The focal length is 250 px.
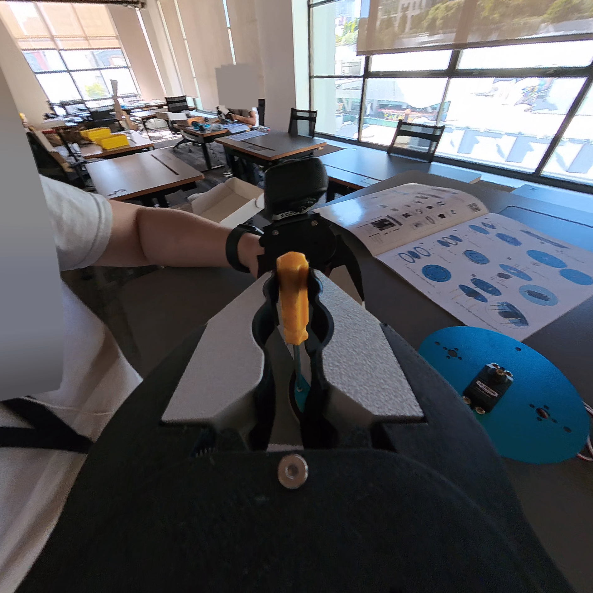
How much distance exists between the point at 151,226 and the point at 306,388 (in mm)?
326

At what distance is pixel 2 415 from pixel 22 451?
3.4 centimetres

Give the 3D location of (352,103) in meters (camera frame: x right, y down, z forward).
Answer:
(0.882, -3.037, 3.951)

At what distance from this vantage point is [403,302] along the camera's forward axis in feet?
1.082

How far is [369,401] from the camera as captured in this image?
0.221ft

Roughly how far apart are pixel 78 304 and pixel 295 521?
1.210 feet

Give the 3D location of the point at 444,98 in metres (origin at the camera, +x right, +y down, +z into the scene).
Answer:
(1.764, -2.359, 2.975)

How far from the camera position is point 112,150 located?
289.8 cm

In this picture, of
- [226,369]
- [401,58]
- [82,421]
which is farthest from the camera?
[401,58]

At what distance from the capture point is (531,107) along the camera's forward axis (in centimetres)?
247.7

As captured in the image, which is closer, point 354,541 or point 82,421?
point 354,541

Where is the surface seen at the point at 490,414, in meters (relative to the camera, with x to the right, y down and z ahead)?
(0.150, 0.091, 0.193)

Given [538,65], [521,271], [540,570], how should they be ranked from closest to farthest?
[540,570] → [521,271] → [538,65]

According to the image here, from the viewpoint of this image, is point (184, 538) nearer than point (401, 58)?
Yes

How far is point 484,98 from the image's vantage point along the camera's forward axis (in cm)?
271.0

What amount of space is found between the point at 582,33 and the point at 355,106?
2.518 metres

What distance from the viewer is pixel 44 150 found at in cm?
290.5

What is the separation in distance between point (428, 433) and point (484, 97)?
3.975 metres

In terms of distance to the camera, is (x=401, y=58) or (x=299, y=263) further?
(x=401, y=58)

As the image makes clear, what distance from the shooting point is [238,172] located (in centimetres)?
376.0

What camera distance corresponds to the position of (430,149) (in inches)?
79.12

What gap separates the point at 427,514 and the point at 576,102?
3769 millimetres

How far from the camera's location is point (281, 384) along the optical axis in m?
0.255
